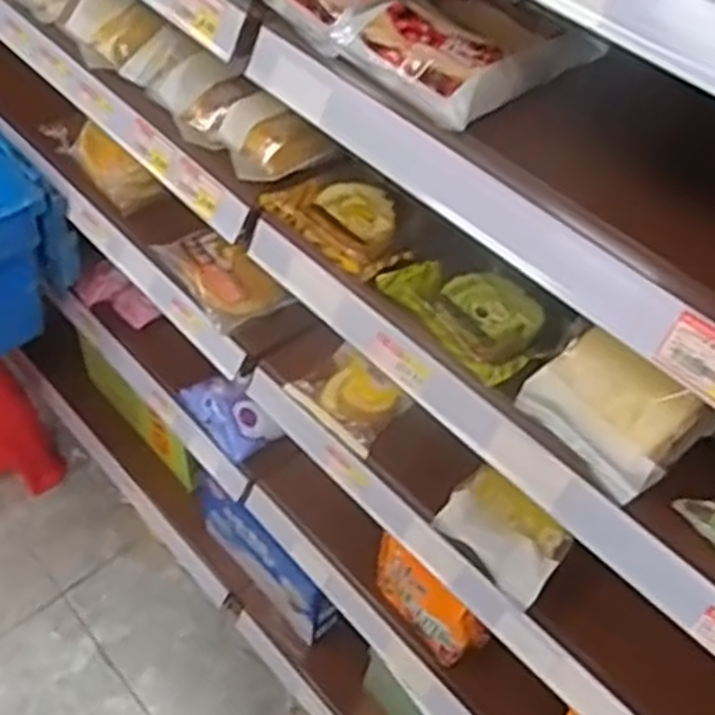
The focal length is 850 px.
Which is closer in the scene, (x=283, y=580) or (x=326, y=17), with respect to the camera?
(x=326, y=17)

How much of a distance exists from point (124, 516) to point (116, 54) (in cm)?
102.2

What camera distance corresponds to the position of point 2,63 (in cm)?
131.8

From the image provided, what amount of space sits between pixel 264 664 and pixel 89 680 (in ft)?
1.03

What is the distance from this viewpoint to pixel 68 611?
1606 millimetres

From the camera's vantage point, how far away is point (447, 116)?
592 millimetres

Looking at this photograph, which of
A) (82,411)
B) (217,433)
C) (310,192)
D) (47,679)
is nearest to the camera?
(310,192)

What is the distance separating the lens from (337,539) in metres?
1.17

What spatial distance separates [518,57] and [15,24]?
712mm

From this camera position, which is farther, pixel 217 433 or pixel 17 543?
pixel 17 543

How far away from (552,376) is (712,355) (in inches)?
6.82

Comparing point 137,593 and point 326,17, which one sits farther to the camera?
point 137,593

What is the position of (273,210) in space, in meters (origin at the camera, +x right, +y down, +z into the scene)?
(-0.082, -0.142, 0.821)

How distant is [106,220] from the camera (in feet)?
3.81

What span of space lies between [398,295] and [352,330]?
0.214 feet

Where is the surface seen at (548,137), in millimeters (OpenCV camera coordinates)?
(182, -210, 808)

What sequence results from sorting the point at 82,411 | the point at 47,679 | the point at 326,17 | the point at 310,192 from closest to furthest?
the point at 326,17, the point at 310,192, the point at 47,679, the point at 82,411

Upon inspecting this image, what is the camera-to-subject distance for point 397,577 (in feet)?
3.56

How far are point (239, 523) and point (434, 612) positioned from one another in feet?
1.40

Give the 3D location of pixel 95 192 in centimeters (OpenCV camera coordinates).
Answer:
(-35.9, -22.6, 115.8)

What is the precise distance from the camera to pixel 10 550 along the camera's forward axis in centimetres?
166.1

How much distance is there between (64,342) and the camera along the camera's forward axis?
5.727 feet

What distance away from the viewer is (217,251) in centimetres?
107.7
